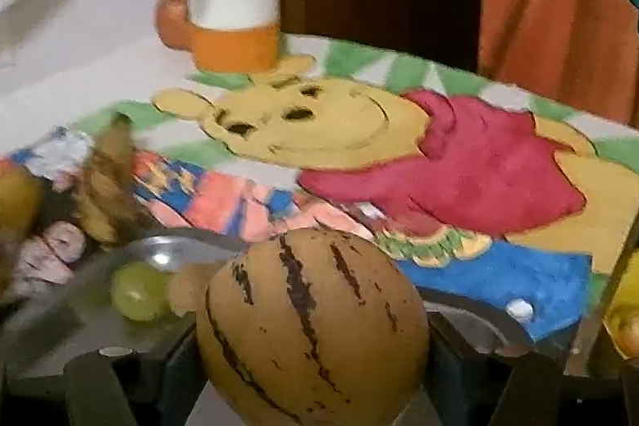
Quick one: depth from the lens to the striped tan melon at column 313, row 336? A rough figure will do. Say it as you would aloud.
Four inches.
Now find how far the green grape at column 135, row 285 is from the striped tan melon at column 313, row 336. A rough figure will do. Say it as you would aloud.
Seven inches.
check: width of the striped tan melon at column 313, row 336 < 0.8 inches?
No.
